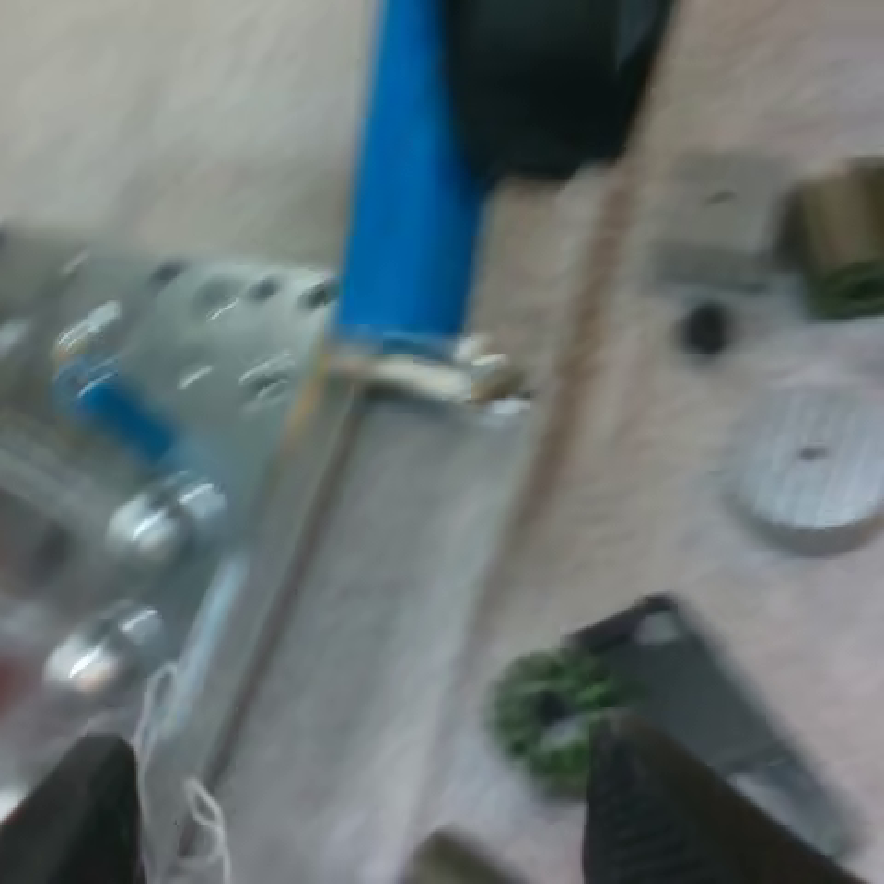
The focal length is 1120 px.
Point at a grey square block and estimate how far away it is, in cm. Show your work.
Position in the image: (726, 197)
Endpoints: (709, 284), (732, 153)
Span in the image = sqrt((732 - 709)^2 + (284 - 153)^2) = 133 px
True span: about 4.5 cm
Distance = focal length * true span / span in the image = 1120 * 4.5 / 133 = 37.9 cm
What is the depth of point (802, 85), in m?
0.417
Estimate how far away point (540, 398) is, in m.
0.406
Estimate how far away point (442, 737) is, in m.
0.370
